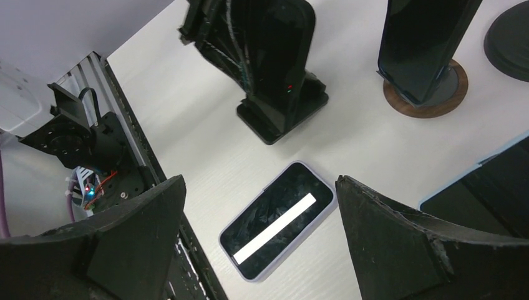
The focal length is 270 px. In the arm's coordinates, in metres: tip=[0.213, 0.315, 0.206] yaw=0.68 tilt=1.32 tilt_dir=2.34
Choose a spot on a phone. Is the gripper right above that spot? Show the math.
Phone: at (280, 218)
Where the gripper would land: (313, 228)
Offset right in the picture ≈ -0.040 m
Offset up in the picture ≈ 0.013 m
Picture right, in the arm's axes = (cos(yaw), sin(yaw)) = (cos(0.68), sin(0.68)) = (0.778, 0.629)
Picture up, in the arm's axes = (-sin(yaw), cos(yaw)) = (-0.629, 0.778)
Move = offset right × picture right + offset up × picture up = -0.040 × (0.778, 0.629) + 0.013 × (-0.629, 0.778) = (-0.039, -0.015) m
New position = tip + move = (0.213, 0.315) + (-0.039, -0.015) = (0.174, 0.300) m
Distance to move = √((-0.039)² + (-0.015)²) = 0.042 m
Lined up (within 0.02 m)? 0.042 ≥ 0.02, so no
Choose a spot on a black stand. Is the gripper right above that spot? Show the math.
Black stand: at (508, 34)
Where the gripper would land: (313, 228)
Offset right in the picture ≈ 0.247 m
Offset up in the picture ≈ 0.208 m
Picture right, in the arm's axes = (cos(yaw), sin(yaw)) = (cos(0.68), sin(0.68)) = (0.778, 0.629)
Picture up, in the arm's axes = (-sin(yaw), cos(yaw)) = (-0.629, 0.778)
Move = offset right × picture right + offset up × picture up = 0.247 × (0.778, 0.629) + 0.208 × (-0.629, 0.778) = (0.061, 0.317) m
New position = tip + move = (0.213, 0.315) + (0.061, 0.317) = (0.274, 0.632) m
Distance to move = √(0.061² + 0.317²) = 0.323 m
Lined up (within 0.02 m)? 0.323 ≥ 0.02, so no
